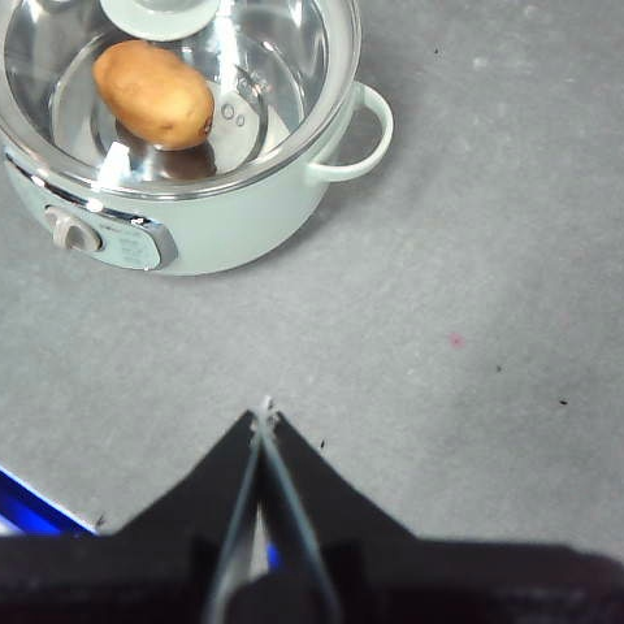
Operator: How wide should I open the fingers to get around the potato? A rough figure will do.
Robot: 6 centimetres
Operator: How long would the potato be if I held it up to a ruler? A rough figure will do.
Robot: 9 centimetres
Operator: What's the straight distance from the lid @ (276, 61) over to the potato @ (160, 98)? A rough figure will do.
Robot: 11 centimetres
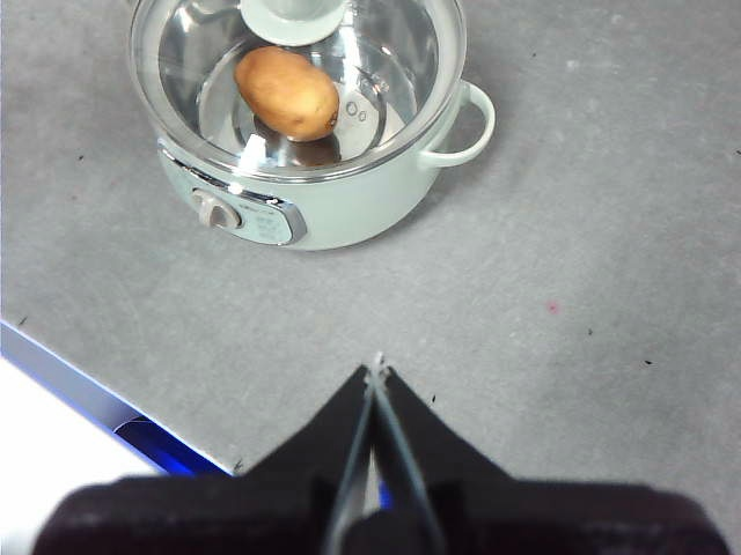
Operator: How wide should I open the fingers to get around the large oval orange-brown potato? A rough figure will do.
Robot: 6 centimetres
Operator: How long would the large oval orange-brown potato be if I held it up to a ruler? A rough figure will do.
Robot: 9 centimetres
